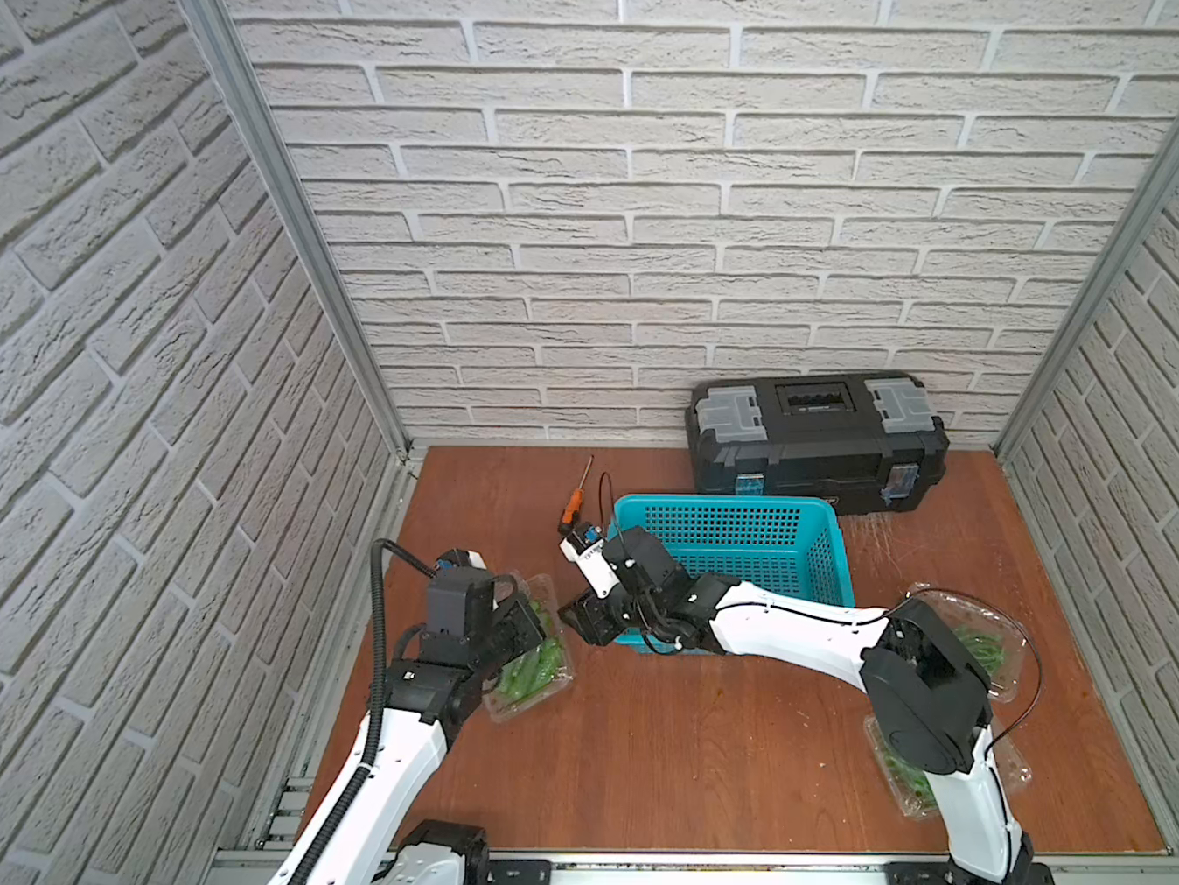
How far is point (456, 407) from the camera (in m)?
1.218
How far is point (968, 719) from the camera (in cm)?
53.6
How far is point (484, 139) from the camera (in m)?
0.846
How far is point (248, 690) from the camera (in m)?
0.836
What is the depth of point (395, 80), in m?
0.792
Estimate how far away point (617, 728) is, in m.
0.891
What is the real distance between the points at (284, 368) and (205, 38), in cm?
38.3
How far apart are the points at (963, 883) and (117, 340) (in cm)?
102.4
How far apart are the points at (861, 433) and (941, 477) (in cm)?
17.0
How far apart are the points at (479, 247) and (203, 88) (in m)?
0.353
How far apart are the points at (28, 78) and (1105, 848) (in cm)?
136.8
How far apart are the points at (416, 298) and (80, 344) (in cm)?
51.2
